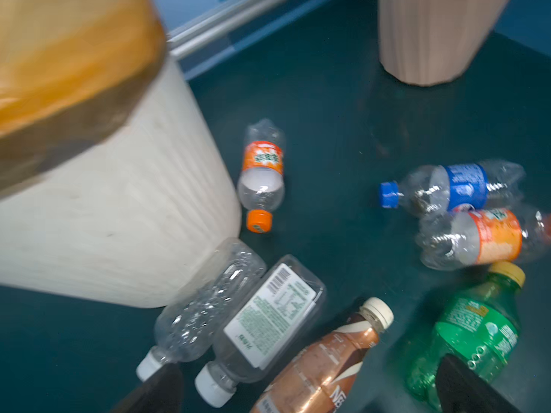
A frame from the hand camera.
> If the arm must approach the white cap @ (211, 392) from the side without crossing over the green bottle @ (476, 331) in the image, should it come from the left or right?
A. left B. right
A. left
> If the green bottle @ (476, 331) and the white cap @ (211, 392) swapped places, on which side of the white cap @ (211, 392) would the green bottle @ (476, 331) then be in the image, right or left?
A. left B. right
A. left
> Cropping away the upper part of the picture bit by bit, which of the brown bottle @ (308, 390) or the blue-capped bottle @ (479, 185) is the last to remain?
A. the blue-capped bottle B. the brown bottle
B. the brown bottle
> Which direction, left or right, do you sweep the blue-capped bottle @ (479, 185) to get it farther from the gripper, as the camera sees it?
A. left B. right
B. right
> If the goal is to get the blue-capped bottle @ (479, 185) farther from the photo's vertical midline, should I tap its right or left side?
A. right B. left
B. left
